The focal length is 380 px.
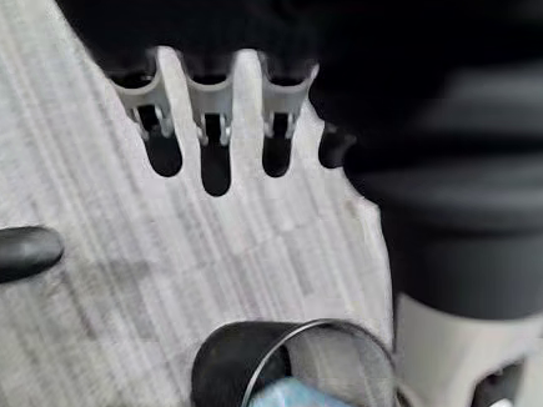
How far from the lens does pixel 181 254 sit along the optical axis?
23.02 inches

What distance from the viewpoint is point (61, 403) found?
0.469 m

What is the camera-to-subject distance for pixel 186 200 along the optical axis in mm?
606

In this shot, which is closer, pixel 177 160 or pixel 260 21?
pixel 260 21

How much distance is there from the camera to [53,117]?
0.541m

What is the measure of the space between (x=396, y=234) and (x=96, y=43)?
0.070 metres

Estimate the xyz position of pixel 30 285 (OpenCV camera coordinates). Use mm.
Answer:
(-325, 110, 485)

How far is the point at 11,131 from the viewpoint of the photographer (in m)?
0.514

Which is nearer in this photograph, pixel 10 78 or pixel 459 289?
pixel 459 289

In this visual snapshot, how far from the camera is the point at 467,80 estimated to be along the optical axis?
0.047 metres

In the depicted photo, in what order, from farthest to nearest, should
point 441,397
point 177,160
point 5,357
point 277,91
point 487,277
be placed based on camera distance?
point 5,357 > point 177,160 > point 277,91 > point 441,397 > point 487,277

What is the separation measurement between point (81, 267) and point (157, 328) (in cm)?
14.1

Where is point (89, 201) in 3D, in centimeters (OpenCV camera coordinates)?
(-26.5, -0.2, 54.0)

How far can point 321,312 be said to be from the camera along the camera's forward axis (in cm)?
67.7

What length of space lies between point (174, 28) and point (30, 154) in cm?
54.8

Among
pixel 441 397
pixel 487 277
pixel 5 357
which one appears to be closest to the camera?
pixel 487 277

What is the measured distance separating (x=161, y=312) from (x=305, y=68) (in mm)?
519

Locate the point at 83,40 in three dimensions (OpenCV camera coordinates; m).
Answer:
(-0.038, -0.033, 0.079)

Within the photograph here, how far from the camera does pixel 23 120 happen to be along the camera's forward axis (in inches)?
20.60

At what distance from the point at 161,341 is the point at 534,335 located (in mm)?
552

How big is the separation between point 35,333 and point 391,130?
0.566 metres

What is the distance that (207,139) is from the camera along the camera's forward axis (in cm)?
16.2

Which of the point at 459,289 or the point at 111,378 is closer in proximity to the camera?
the point at 459,289
